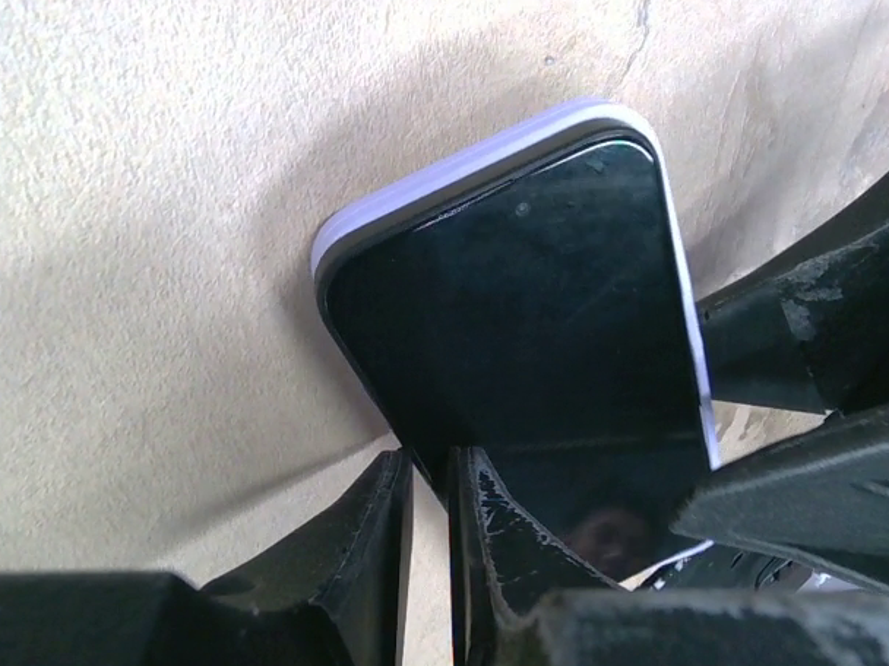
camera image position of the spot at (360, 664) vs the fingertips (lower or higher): Lower
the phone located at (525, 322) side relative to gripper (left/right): Right
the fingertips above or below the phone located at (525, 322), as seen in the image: Below
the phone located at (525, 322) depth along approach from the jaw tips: 0.5 in
